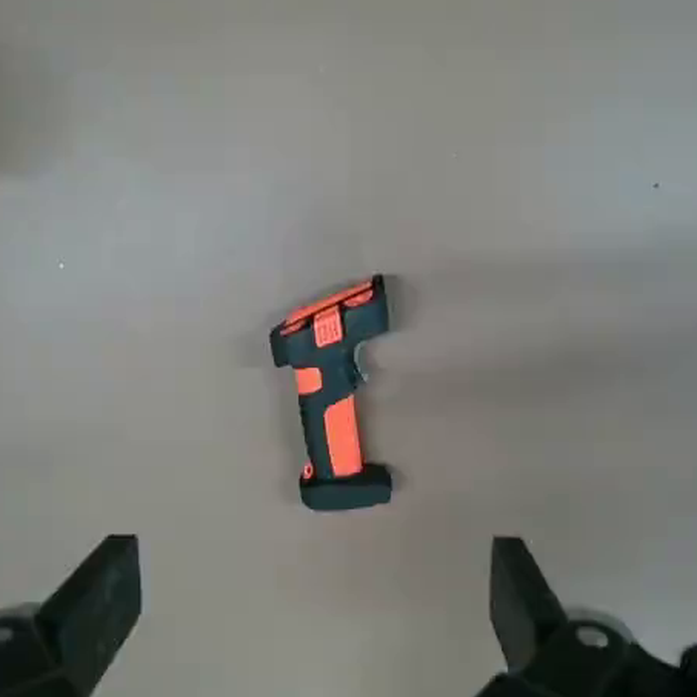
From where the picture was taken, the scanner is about 19.5 in away.
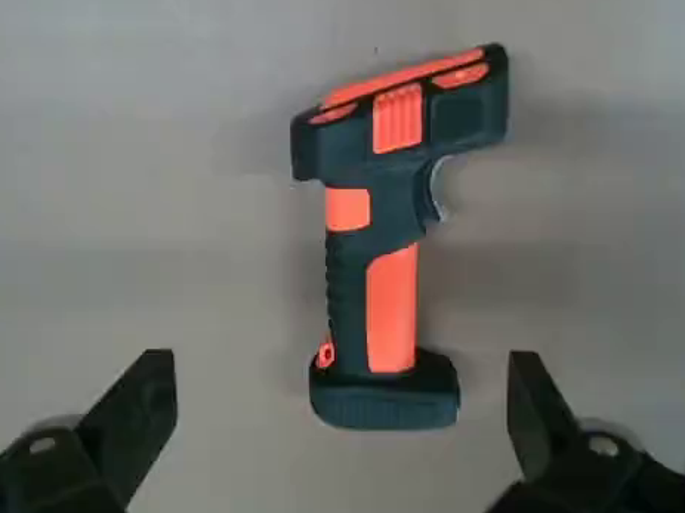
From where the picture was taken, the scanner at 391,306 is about 10.7 in away.
